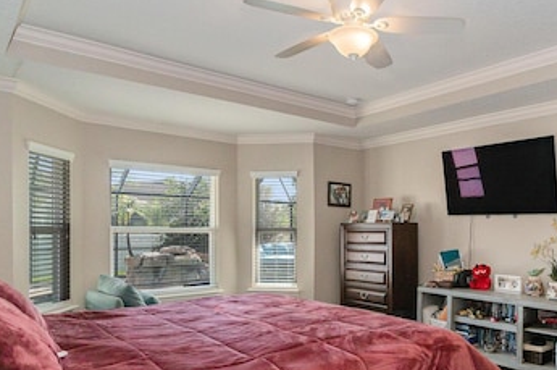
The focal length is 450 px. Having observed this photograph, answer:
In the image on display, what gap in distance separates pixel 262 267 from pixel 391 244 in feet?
5.63

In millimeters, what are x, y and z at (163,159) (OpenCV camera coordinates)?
(-1205, -255, 5412)

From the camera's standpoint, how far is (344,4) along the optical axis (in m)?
2.75

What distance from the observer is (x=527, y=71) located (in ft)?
11.3

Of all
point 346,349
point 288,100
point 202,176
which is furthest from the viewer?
point 202,176

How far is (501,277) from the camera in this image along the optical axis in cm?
389

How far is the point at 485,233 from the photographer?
4396 mm

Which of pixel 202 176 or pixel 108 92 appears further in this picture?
pixel 202 176

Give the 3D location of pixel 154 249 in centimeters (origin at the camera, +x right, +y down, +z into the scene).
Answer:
(-132, 75, 534)

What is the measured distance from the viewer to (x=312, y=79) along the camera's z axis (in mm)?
4271

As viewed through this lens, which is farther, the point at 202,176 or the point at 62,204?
the point at 202,176

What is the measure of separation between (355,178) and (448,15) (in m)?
3.24

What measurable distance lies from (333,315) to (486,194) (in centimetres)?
249

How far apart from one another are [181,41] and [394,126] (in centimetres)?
246

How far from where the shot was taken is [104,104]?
4.66 meters

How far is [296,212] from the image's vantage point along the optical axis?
5671mm

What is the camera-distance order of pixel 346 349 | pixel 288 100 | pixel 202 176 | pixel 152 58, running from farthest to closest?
pixel 202 176 → pixel 288 100 → pixel 152 58 → pixel 346 349

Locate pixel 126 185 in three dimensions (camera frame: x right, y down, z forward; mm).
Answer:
(-1555, 33, 5275)

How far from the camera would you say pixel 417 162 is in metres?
5.20

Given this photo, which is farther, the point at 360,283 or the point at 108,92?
the point at 360,283

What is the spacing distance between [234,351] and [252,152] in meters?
3.93

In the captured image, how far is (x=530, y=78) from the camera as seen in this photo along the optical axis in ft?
11.2

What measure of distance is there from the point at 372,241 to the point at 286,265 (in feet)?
3.89
